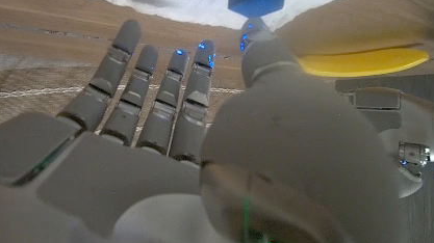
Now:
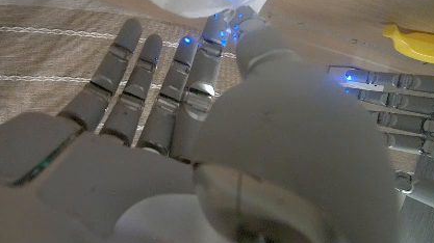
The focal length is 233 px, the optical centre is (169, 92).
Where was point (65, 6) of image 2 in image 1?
out of view
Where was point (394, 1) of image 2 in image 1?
[291, 38]
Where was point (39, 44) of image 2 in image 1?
out of view
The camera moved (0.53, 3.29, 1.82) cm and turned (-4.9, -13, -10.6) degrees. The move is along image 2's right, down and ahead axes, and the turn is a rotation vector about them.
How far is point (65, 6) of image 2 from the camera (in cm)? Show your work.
Same point in image 1: out of view, so can't triangulate
Depth ≈ 55.2 cm
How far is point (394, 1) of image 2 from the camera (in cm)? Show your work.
Same point in image 1: (291, 38)
Lens distortion: small, but non-square pixels can throw off triangulation
Depth ≈ 23.9 cm
